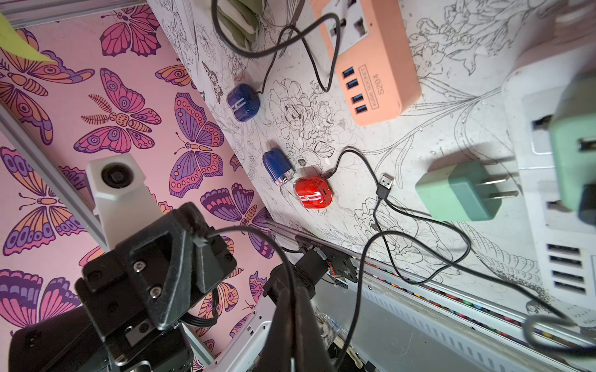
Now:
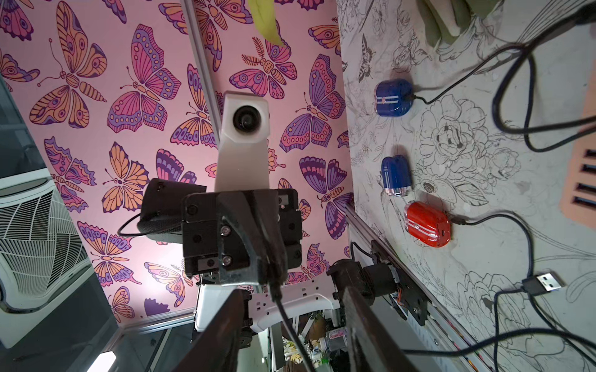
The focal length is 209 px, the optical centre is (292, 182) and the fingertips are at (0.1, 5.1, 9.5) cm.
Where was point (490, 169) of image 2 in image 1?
[322, 123]
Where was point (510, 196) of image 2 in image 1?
[341, 135]
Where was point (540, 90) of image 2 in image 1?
[313, 52]
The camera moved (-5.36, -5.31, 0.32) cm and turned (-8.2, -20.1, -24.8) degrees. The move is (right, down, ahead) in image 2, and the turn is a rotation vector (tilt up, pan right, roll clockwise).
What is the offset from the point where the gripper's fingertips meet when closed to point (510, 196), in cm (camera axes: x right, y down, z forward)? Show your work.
Same point in image 1: (341, 135)
Lens distortion: small, but non-square pixels can throw off triangulation
Estimated depth: about 21.5 cm
Right of the camera = (x - centre x) * depth / focal length = (510 - 292) * 21.5 / 209 = 22.4 cm
Down from the camera = (y - centre y) * depth / focal length = (196 - 182) * 21.5 / 209 = 1.4 cm
Offset = (right, down, depth) - fingertips = (22.4, 1.4, 21.5) - (0.1, 5.1, 9.5) = (22.3, -3.7, 12.0) cm
Between the fingers? no
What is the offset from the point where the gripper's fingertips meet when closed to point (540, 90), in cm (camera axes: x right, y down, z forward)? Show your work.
Same point in image 1: (313, 52)
Lens distortion: small, but non-square pixels can throw off triangulation
Estimated depth: about 17.6 cm
Right of the camera: about 20.9 cm
Down from the camera: about -7.2 cm
Offset = (right, down, depth) - fingertips = (20.9, -7.2, 17.6) - (0.1, 5.1, 9.5) = (20.8, -12.3, 8.1) cm
Between the fingers? no
